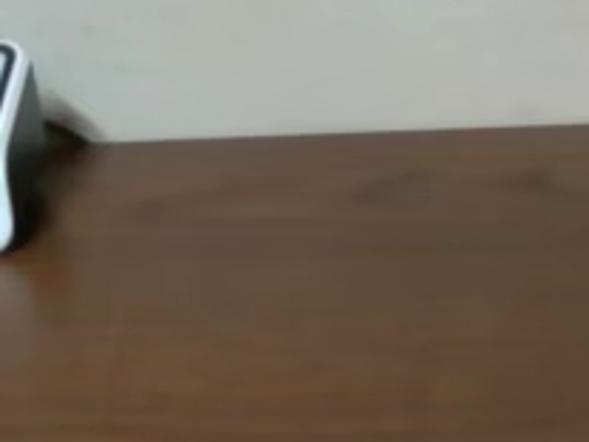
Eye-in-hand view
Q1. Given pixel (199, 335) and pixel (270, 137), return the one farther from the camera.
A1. pixel (270, 137)

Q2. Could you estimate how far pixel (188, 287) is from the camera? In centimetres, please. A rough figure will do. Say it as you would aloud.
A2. forty-five centimetres

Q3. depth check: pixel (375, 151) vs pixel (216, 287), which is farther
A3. pixel (375, 151)

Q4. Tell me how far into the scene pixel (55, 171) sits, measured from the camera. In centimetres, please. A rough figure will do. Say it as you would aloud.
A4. fifty-eight centimetres

